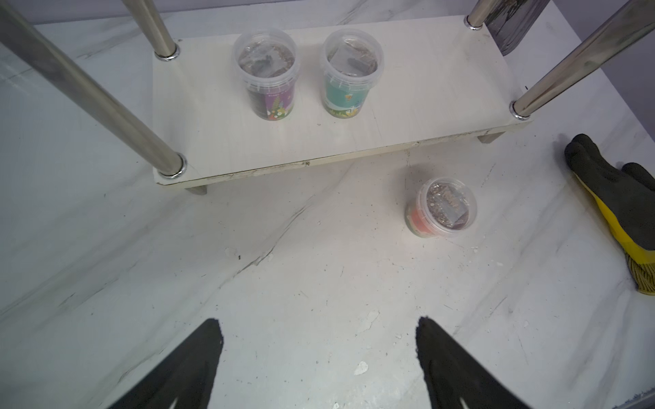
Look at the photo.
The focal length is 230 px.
The surface at 528,389 sits 279 millimetres from the camera.
Relative to the camera, the surface at 118,307 sits at a depth of 267 millimetres.
From where the picture was taken, the surface at 259,159 is about 269 millimetres away.
As far as I can tell, the surface at 389,181 is 347 millimetres from the camera.
The z-distance from the camera to the surface at 319,374 is 265 millimetres.
As far as I can tell, the surface at 578,208 is 363 millimetres from the camera.
From the viewpoint of this photo, the surface at 368,206 is 332 millimetres away.
